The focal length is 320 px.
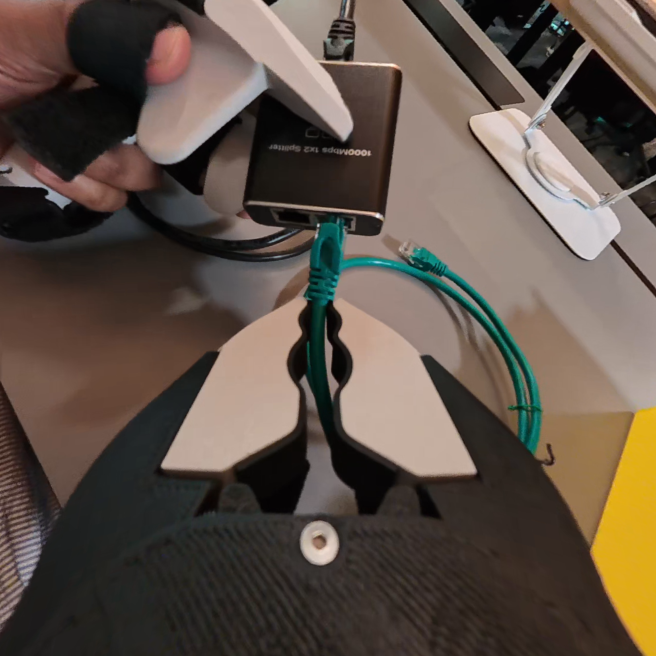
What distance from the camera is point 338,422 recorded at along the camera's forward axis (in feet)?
0.249

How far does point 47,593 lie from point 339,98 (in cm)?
13.7

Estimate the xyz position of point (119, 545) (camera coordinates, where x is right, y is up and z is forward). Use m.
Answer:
(-0.034, -0.035, 0.053)

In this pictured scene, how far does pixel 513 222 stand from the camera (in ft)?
1.160

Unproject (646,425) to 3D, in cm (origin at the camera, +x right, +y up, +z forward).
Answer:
(26.6, -8.1, 28.0)

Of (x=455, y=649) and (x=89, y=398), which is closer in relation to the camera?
(x=455, y=649)

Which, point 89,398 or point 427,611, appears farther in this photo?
point 89,398

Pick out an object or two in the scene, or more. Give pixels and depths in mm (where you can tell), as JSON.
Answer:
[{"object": "grey table", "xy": [102, 330], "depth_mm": 157}, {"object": "green ethernet cord", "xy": [317, 372]}, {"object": "switch", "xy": [332, 179], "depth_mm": 113}]

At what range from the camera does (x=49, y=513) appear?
0.184m

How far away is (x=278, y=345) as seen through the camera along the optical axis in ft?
0.325

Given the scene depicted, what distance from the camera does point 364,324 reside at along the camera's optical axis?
0.364 ft

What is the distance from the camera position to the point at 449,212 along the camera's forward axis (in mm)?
312

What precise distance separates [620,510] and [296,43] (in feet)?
1.082

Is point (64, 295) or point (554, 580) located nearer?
point (554, 580)

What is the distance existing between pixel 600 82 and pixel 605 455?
2.167 meters

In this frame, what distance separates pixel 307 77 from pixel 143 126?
5.7 cm

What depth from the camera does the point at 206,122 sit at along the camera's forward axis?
0.103m

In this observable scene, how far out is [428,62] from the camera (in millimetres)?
426
